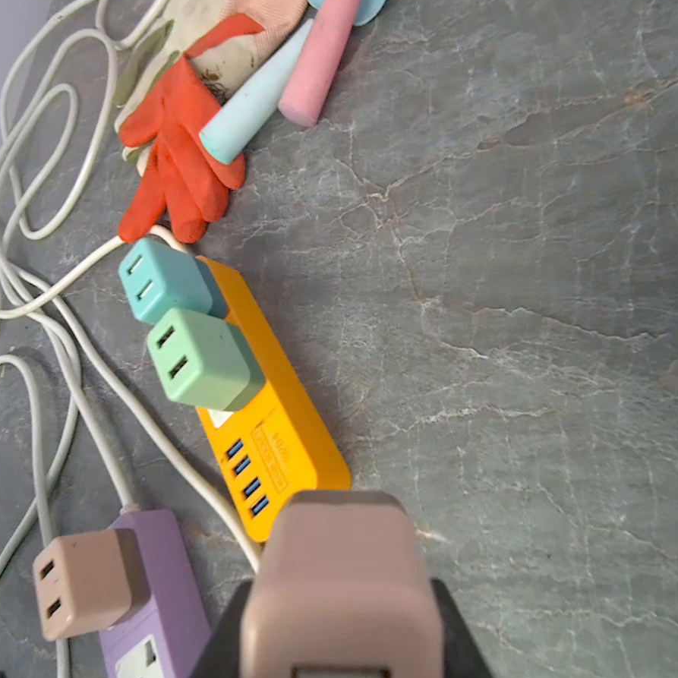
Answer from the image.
**Question:** Pushed sideways the short way to the frame's border, which border does the plug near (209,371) hit, left or right?
A: left
B: right
**Answer:** A

**Question:** If the plug were pushed a little toward the right edge of the frame, would it get farther from the centre?
A: yes
B: no
**Answer:** B

